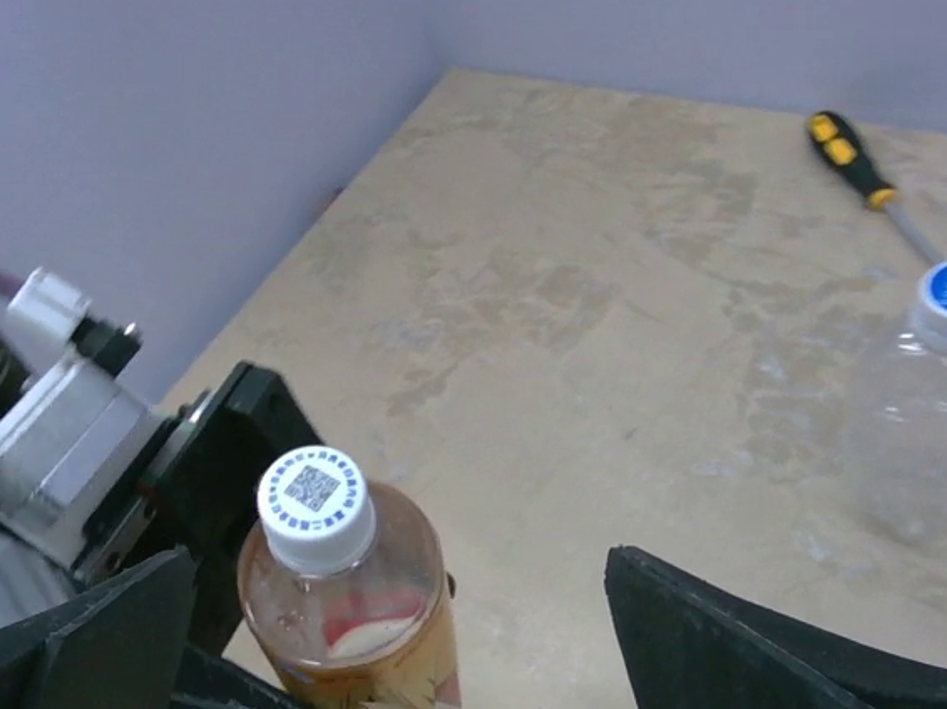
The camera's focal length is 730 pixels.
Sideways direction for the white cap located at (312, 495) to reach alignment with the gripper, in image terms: right.
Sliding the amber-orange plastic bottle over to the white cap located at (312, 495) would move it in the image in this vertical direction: up.
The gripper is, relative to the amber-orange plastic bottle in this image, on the right.
